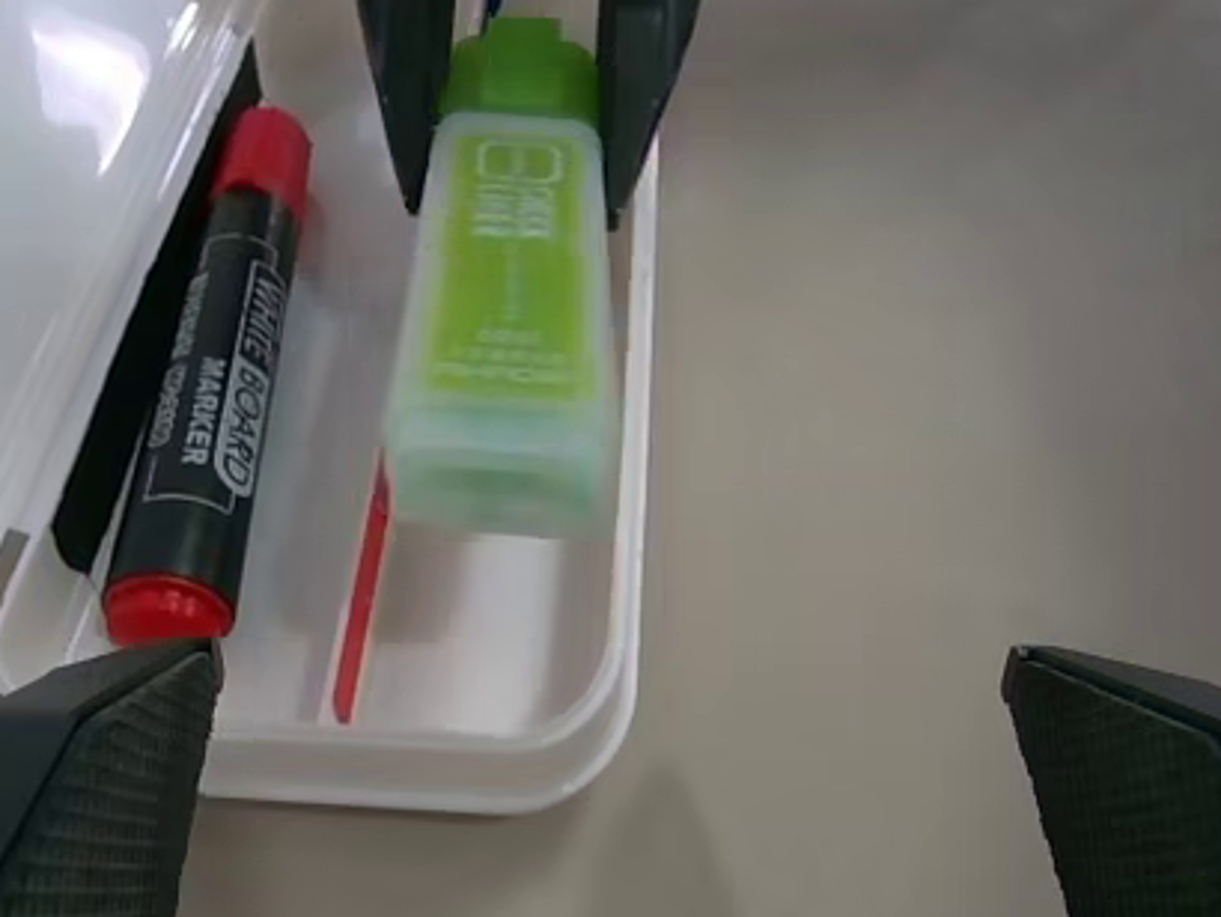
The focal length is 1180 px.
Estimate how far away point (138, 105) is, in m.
0.206
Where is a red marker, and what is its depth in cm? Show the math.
Location: (206, 382)
Edge pixels: (163, 371), (272, 390)
Size in pixels = √((272 − 163)² + (390 − 371)²) = 111 px
True size ≈ 1.7 cm
Depth = focal length × true size ÷ size in pixels = 1180 × 1.7 ÷ 111 = 18.1 cm
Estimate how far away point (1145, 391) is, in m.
0.199
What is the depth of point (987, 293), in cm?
21.3
